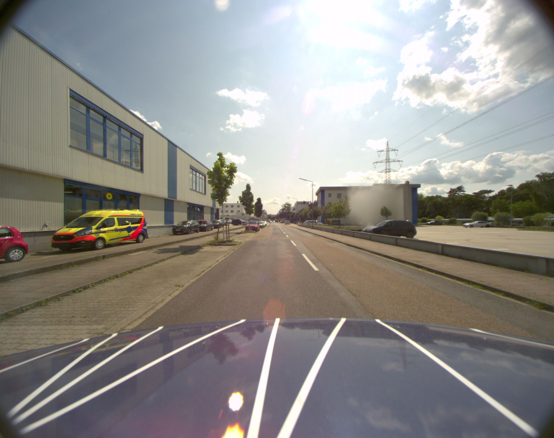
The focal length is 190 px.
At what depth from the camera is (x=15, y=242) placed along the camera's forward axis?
25.4ft

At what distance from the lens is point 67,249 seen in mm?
10126

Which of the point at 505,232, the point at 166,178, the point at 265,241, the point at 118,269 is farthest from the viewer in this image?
the point at 505,232

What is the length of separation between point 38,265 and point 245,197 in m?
19.7

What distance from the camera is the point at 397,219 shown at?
209 ft

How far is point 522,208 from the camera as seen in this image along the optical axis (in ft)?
174

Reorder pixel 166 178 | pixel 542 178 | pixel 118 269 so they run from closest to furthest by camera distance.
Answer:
1. pixel 118 269
2. pixel 166 178
3. pixel 542 178

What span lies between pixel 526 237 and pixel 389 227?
1579 centimetres

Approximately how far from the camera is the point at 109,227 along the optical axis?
469 inches

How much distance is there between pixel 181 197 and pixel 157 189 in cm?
488

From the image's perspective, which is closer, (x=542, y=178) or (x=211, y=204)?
(x=211, y=204)

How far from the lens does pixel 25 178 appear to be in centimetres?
963

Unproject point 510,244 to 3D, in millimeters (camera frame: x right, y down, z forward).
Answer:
(14818, 1515, 12386)

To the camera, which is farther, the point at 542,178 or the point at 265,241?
the point at 542,178

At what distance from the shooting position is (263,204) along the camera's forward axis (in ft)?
131

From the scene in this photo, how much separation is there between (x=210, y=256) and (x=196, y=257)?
0.65m

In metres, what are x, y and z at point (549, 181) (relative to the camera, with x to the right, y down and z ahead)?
(66.44, -9.68, 47.61)

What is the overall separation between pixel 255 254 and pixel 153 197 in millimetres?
15478

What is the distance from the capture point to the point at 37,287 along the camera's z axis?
184 inches

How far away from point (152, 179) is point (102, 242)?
9503mm

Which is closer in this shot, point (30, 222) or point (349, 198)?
point (30, 222)

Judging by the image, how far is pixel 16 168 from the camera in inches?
357

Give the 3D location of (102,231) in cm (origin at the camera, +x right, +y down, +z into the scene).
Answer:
(-1004, 59, 1110)
